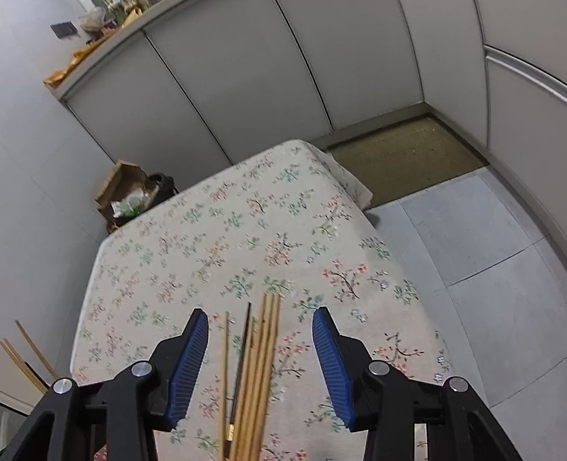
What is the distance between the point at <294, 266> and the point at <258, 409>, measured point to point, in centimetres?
Best guess: 18.6 cm.

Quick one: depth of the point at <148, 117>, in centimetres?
The point at <148, 117> sits about 83.4 cm away.

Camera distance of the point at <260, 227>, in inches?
Depth: 17.2 in.

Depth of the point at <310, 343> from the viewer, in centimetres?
Its depth is about 28.5 cm.

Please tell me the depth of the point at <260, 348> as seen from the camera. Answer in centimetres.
Looks like 30.1 cm.

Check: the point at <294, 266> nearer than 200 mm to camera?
no

